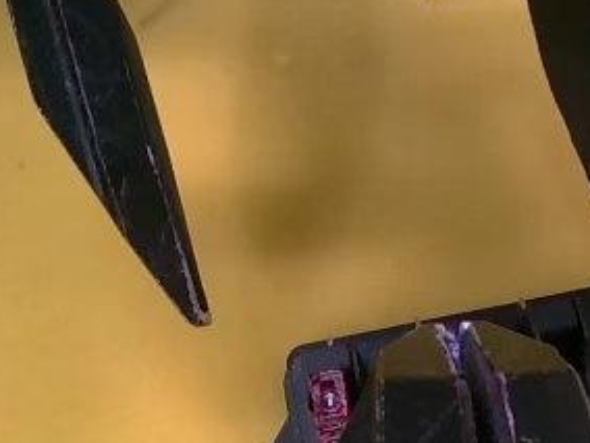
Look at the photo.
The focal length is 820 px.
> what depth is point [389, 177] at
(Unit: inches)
6.9 inches
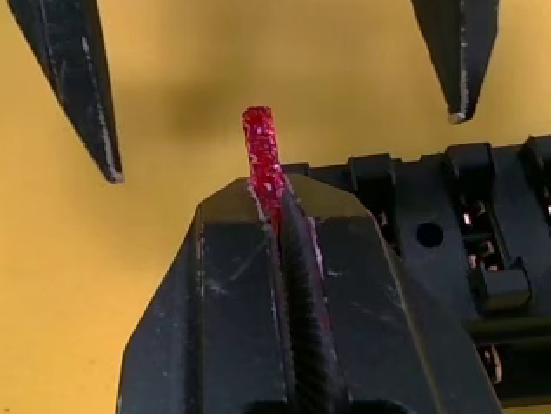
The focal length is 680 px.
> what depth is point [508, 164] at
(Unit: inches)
5.5 inches
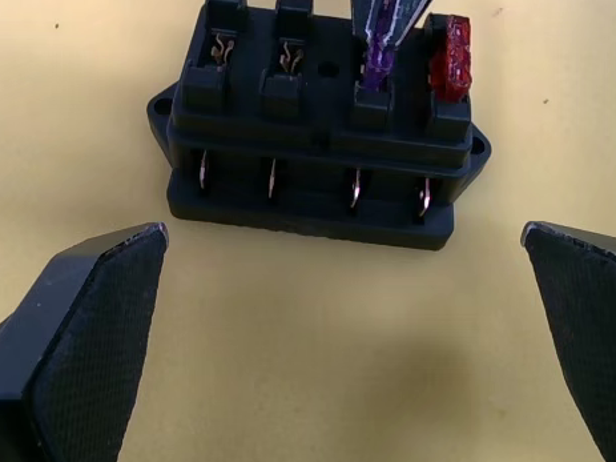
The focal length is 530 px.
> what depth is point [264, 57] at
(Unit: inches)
4.4 inches
